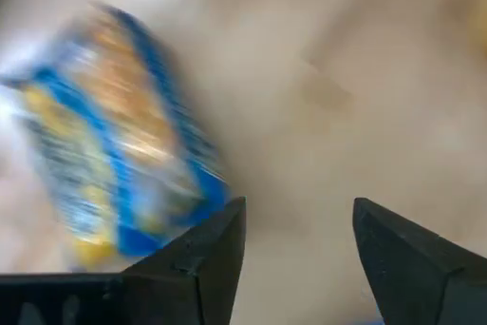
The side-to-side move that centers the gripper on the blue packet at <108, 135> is 10.4cm to the left.
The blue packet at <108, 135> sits 17.6cm from the camera.
